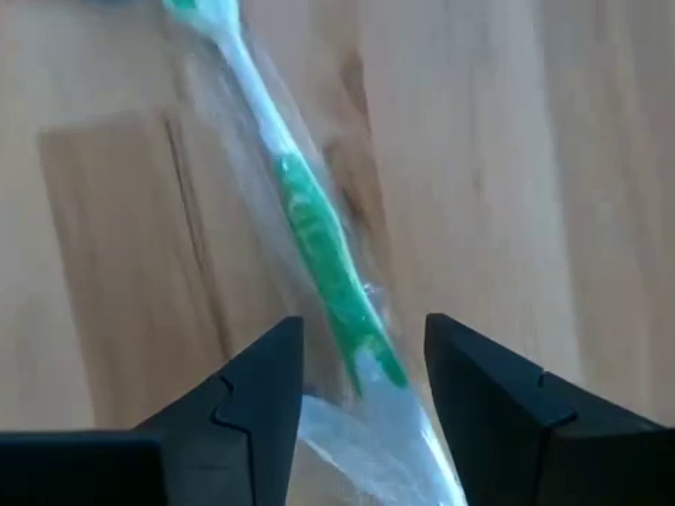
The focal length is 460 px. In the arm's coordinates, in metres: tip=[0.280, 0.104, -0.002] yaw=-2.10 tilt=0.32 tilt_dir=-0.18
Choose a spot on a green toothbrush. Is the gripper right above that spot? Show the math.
Green toothbrush: pixel (319, 241)
Spot straight below the gripper: (372, 327)
Error right in the picture ≈ -0.013 m
Error up in the picture ≈ 0.022 m
Picture right, in the arm's axes = (cos(yaw), sin(yaw)) = (cos(-2.10), sin(-2.10)) = (-0.505, -0.863)
Picture up, in the arm's axes = (-sin(yaw), cos(yaw)) = (0.863, -0.505)
Move = error right × picture right + error up × picture up = -0.013 × (-0.505, -0.863) + 0.022 × (0.863, -0.505) = (0.026, 0.000) m
Goal = tip + move = (0.280, 0.104) + (0.026, 0.000) = (0.306, 0.104) m
Length of the move = √(0.026² + 0.000²) = 0.026 m
Lined up (within 0.02 m)? 0.026 ≥ 0.02, so no
